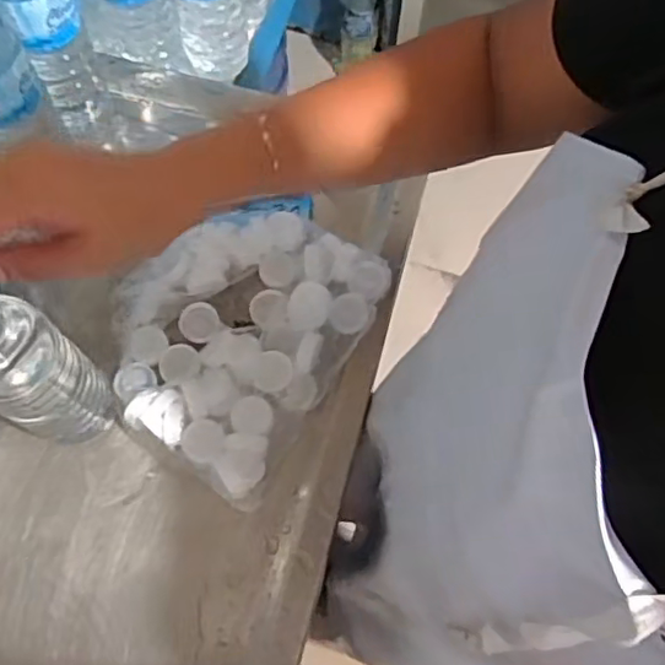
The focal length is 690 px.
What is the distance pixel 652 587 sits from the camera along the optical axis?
218 mm

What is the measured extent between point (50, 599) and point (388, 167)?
14.90 inches

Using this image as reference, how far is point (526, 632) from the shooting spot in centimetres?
27.7

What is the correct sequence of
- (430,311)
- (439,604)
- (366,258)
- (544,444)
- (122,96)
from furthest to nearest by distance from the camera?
1. (430,311)
2. (122,96)
3. (366,258)
4. (439,604)
5. (544,444)

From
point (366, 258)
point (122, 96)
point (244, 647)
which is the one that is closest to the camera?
point (244, 647)

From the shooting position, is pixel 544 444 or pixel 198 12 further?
pixel 198 12

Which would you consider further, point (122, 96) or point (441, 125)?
point (122, 96)

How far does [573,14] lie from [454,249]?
3.964 feet

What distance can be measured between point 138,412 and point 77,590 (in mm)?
132

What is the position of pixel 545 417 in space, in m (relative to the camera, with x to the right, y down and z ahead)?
(0.077, 0.031, 0.249)

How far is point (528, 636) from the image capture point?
0.907 feet

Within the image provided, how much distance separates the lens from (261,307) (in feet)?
1.796

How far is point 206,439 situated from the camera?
503 mm

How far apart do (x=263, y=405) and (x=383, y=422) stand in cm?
9.4

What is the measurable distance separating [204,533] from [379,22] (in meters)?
1.434

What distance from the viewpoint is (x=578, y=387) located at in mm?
235

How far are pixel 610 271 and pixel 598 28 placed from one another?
0.425 ft

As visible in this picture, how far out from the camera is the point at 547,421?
24.8 centimetres

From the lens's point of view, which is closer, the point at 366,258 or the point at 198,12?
the point at 366,258

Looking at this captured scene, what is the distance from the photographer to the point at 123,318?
0.546 metres

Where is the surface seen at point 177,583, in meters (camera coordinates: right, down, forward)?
(-0.111, 0.179, 0.490)

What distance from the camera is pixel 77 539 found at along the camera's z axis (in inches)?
19.62

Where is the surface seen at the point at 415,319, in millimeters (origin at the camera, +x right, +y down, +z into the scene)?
(176, -27, 1462)
